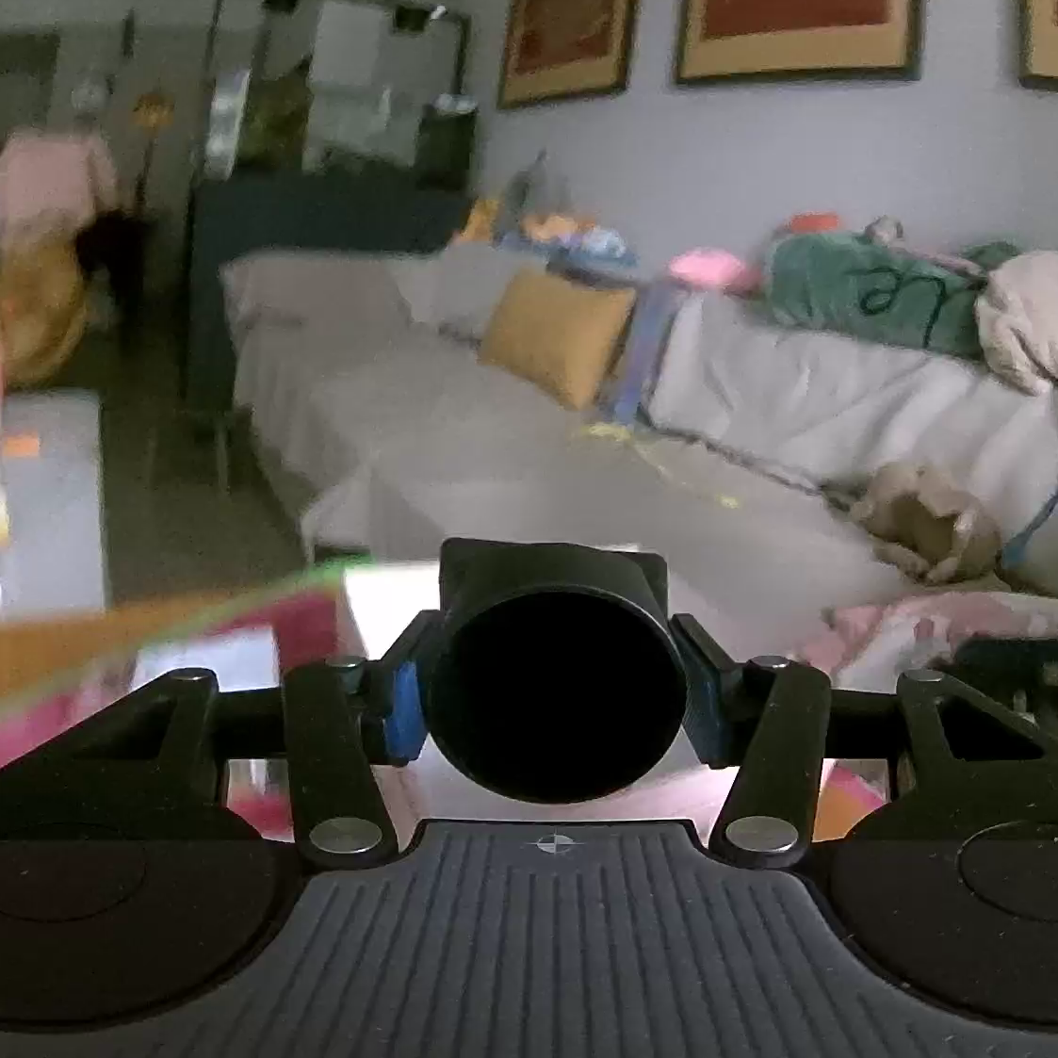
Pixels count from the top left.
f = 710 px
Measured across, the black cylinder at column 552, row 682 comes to 4.5 cm.
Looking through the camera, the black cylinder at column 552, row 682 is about 12.8 cm away.
